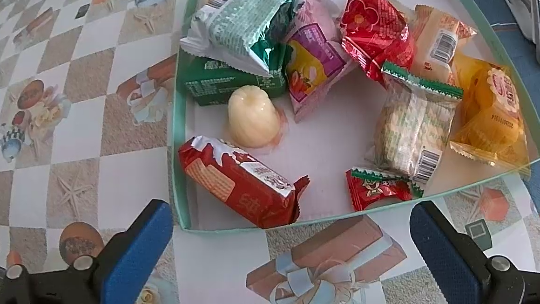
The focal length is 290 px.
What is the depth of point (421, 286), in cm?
15.1
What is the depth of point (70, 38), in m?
0.269
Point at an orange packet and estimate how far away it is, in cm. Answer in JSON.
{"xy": [493, 111], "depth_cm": 15.8}
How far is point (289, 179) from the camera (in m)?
0.193
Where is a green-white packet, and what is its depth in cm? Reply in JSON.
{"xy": [244, 24], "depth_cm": 16.5}
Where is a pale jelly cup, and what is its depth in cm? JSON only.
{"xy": [251, 118], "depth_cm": 17.9}
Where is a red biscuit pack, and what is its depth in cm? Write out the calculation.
Location: (239, 181)
Edge pixels: (228, 207), (250, 155)
Apparent size = √((250 − 228)² + (207 − 155)²) = 56 px
Physical size ≈ 3.2 cm
Distance = focal length × physical size ÷ apparent size = 290 × 3.2 ÷ 56 = 16.6 cm
